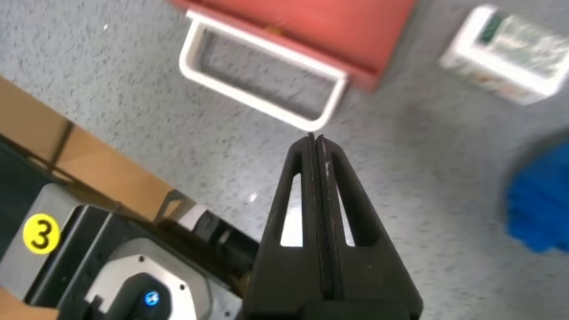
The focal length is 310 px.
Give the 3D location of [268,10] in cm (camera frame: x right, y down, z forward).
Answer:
(-1.6, -14.8, 30.8)

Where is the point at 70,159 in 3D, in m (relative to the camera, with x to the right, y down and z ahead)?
(-0.820, -0.002, 1.196)

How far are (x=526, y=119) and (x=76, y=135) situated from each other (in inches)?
53.98

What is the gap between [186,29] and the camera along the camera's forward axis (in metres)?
0.327

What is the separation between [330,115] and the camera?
0.291 metres

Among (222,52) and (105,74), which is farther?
(105,74)

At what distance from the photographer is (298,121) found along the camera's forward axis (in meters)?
0.295

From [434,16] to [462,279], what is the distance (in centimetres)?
23.9

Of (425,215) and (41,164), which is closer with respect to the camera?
(425,215)

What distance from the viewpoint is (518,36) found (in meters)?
0.226

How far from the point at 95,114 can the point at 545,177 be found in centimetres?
42.5

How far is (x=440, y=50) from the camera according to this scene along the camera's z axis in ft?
0.910

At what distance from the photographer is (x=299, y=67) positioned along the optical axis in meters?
0.303

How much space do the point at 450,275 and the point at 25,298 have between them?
19.01 inches

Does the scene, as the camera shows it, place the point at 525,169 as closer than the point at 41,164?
Yes

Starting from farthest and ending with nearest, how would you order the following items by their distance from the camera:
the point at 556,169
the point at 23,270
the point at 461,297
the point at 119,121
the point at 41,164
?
1. the point at 41,164
2. the point at 23,270
3. the point at 119,121
4. the point at 461,297
5. the point at 556,169

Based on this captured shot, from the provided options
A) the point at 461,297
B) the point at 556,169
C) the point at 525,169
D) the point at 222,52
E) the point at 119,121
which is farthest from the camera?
the point at 119,121

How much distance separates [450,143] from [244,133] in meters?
0.194

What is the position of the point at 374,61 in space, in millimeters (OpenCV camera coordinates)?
(83, -91, 288)

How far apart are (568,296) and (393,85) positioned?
23.6 centimetres

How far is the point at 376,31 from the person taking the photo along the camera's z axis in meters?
0.287

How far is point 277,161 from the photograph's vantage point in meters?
0.308

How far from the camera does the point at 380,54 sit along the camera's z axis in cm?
28.6
